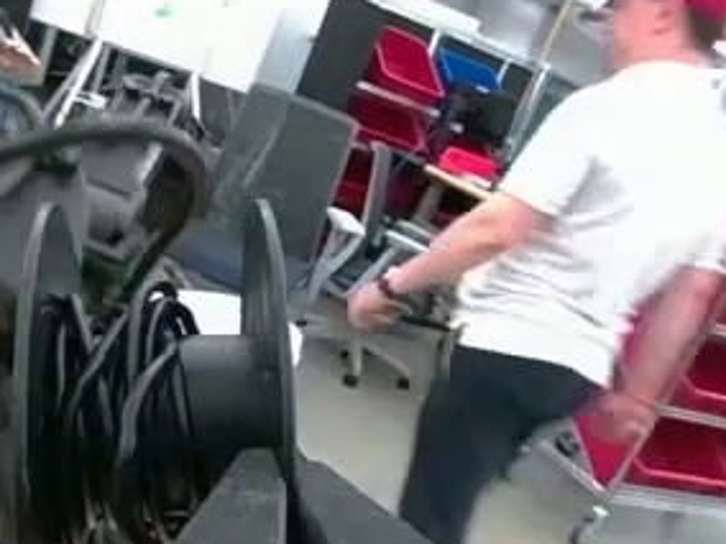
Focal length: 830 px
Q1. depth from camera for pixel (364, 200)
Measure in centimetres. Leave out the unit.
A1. 402.1

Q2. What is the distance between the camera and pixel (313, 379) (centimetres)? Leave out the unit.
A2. 365.5

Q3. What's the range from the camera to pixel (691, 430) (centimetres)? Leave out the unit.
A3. 341.7

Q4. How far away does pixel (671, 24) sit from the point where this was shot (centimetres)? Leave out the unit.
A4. 180.9

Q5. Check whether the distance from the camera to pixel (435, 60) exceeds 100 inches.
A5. yes

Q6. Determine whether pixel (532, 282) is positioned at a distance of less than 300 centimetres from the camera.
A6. yes

